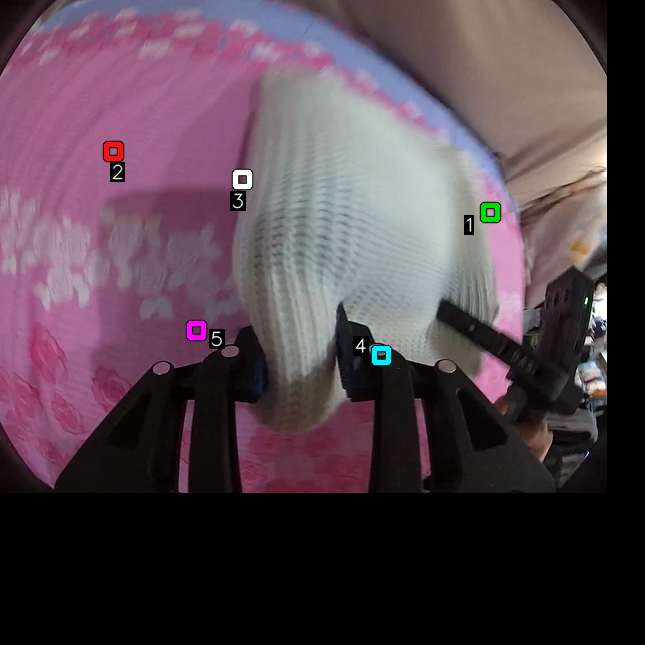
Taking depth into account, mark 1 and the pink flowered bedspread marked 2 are 59.2 centimeters apart.
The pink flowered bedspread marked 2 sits 10.0 centimeters from the camera.
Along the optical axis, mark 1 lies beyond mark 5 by 26.9 centimeters.
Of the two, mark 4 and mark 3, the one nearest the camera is mark 4.
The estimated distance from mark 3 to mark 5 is 9.2 centimeters.
